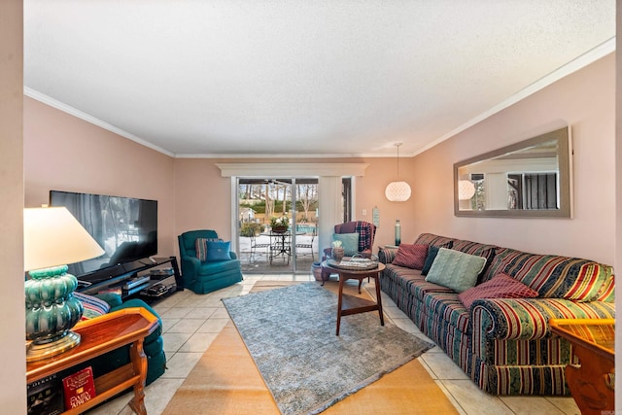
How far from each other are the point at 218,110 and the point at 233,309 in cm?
248

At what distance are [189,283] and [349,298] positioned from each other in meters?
2.57

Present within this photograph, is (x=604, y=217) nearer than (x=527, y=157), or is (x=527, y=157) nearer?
(x=604, y=217)

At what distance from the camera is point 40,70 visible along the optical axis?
1.87 m

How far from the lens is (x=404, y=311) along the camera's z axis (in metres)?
2.90

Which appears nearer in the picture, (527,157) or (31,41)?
(31,41)

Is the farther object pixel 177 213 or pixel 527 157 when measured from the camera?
pixel 177 213

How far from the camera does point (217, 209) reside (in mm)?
4738

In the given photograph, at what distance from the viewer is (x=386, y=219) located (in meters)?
4.79

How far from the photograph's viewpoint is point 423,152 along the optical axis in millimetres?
4398

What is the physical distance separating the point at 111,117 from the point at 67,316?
102 inches

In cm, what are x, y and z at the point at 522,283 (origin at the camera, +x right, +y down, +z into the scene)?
(174, 62, 193)

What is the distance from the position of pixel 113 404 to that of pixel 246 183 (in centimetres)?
384

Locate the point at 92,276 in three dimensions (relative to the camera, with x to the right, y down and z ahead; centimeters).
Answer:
(-240, 76, 259)

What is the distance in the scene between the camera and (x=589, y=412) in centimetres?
120

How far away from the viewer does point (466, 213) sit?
10.4 feet

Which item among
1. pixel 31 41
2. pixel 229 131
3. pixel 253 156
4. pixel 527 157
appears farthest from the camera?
pixel 253 156

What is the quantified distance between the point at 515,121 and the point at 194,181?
501 centimetres

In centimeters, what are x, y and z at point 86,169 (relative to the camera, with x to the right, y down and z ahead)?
(-267, -45, 279)

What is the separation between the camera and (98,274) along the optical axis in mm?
2645

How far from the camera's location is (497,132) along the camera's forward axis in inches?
105

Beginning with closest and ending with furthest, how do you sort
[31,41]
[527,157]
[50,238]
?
[50,238] < [31,41] < [527,157]

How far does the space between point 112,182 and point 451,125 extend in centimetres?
468
